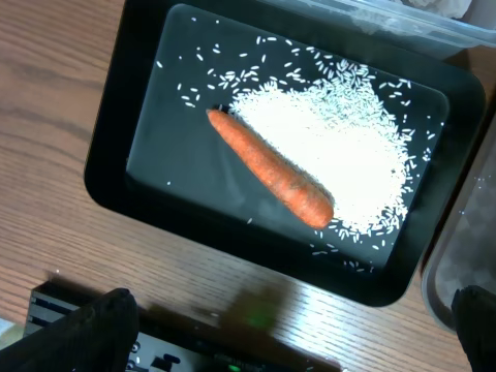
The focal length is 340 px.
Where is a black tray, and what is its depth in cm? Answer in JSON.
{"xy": [128, 185], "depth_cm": 30.5}
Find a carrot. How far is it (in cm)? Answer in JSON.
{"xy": [303, 197], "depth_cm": 26.7}
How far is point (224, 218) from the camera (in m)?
0.302
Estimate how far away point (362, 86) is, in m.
0.273
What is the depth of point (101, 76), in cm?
29.4
